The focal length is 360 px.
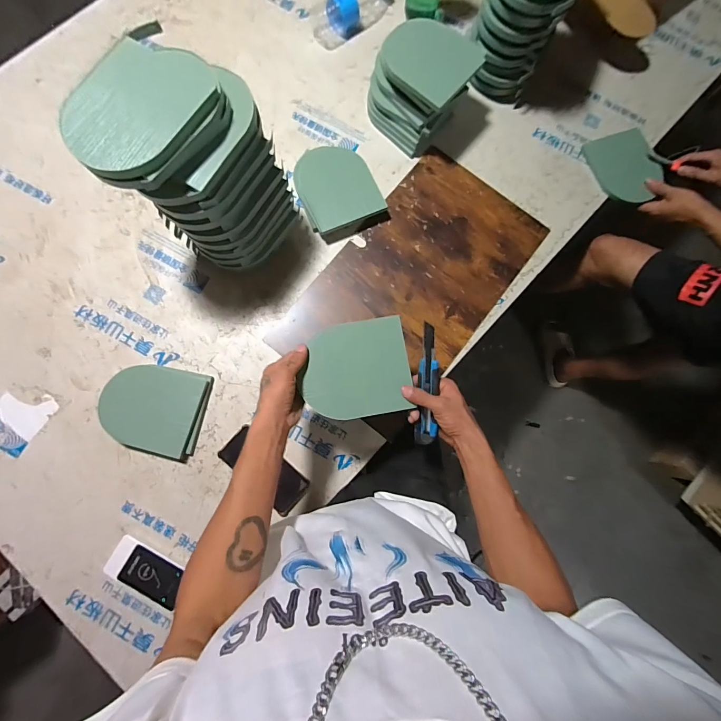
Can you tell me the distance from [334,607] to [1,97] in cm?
116.2

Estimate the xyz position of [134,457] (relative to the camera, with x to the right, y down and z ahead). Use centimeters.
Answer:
(-41.8, 17.9, 65.9)

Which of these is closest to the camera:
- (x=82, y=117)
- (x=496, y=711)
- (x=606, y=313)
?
(x=496, y=711)

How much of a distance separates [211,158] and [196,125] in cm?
3.9

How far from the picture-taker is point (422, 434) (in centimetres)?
57.3

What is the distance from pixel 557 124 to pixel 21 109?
3.864ft

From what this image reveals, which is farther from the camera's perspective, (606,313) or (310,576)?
(606,313)

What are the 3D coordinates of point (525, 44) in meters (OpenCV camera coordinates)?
(0.323, -0.621, 0.699)

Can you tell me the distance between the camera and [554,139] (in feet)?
2.693

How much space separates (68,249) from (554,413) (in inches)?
73.99

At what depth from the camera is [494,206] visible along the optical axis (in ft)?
2.584

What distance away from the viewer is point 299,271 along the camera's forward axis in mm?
738

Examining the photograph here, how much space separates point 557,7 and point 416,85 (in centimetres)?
26.1

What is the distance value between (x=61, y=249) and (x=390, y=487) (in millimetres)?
795

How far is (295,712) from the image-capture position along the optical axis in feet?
0.631

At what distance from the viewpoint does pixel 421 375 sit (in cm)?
54.6

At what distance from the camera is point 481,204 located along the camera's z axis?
2.582 feet

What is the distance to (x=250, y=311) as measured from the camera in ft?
2.355

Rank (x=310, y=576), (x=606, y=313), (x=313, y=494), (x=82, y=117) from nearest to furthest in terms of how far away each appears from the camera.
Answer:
(x=310, y=576)
(x=82, y=117)
(x=313, y=494)
(x=606, y=313)

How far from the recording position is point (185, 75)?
463 mm

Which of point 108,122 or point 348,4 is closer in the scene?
point 108,122

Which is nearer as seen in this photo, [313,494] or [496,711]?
[496,711]

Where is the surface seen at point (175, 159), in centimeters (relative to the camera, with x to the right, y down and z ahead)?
(-23.8, -25.8, 45.8)
